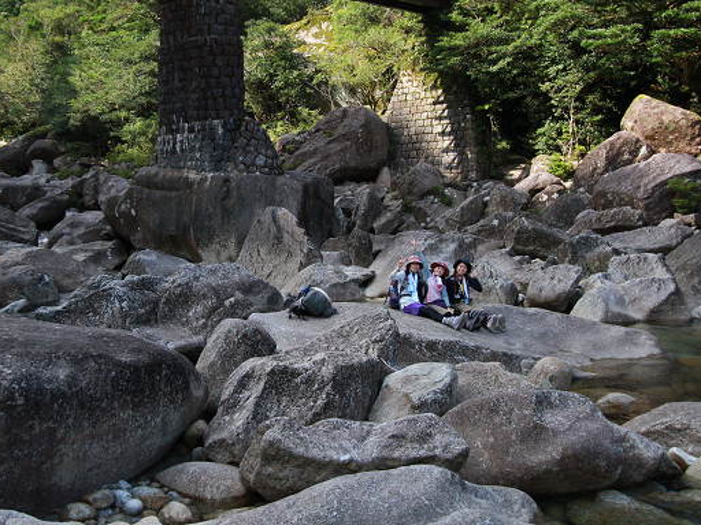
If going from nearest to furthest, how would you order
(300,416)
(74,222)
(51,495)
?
(51,495)
(300,416)
(74,222)

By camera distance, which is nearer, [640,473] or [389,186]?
[640,473]

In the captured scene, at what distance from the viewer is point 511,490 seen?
3.69m

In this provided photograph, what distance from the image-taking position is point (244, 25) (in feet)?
96.6

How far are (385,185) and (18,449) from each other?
17.9 metres

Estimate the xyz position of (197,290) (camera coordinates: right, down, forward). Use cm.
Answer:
(-150, 28, 691)

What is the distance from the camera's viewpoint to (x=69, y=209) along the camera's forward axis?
694 inches

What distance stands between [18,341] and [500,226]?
10650 millimetres

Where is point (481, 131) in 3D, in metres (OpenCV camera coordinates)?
(4.12, -4.13, 22.73)

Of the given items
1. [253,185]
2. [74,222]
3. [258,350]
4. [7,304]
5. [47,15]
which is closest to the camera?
[258,350]

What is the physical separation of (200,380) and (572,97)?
715 inches

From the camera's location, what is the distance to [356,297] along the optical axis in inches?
367

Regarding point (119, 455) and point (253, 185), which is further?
point (253, 185)

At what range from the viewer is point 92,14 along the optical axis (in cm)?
3713

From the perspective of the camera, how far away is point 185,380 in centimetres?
434

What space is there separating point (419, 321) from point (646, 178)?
8.52 metres

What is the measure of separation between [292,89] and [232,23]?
14100 mm

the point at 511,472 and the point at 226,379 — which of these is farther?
the point at 226,379

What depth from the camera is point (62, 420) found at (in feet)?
11.8

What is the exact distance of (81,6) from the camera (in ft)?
129

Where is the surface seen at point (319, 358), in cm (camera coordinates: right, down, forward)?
(-20, 62, 459)

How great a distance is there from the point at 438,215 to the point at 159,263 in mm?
7629

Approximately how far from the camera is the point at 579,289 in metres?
9.45
